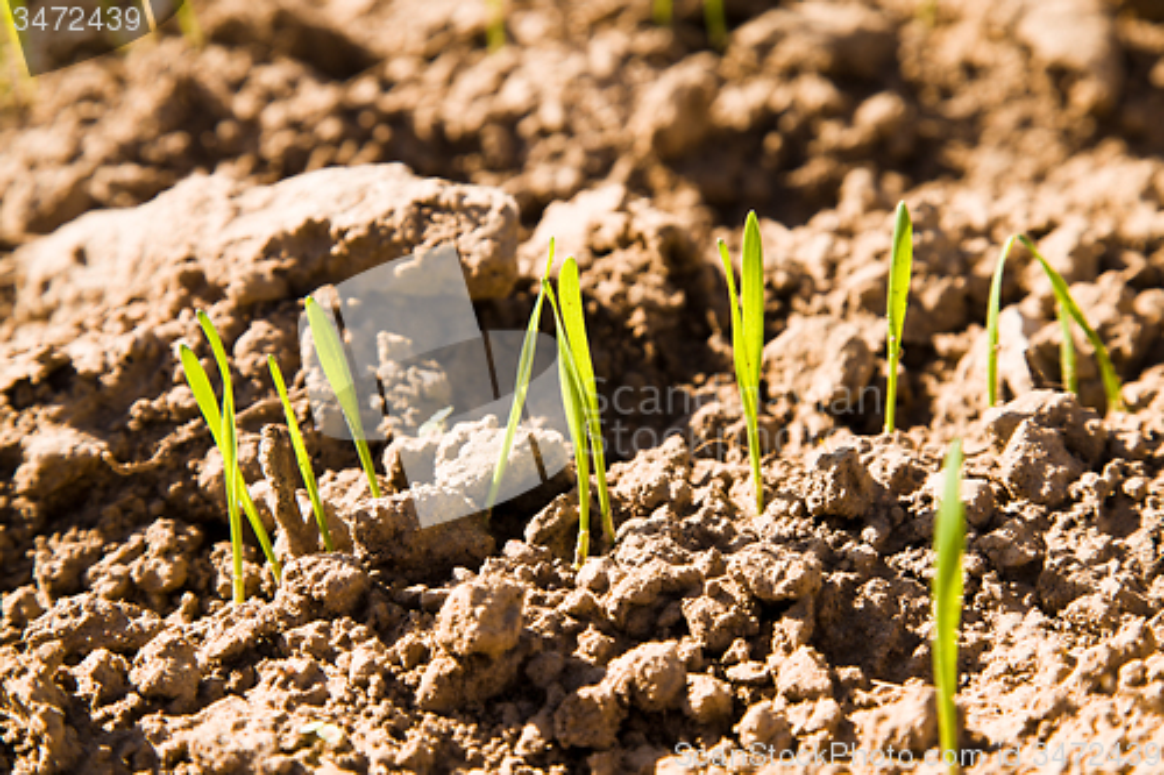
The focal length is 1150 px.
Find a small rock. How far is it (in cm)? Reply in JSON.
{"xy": [483, 617], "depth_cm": 28.2}
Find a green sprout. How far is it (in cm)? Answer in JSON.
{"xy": [948, 596], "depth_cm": 24.3}
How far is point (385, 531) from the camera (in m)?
0.32
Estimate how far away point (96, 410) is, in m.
0.38
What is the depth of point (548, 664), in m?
0.29
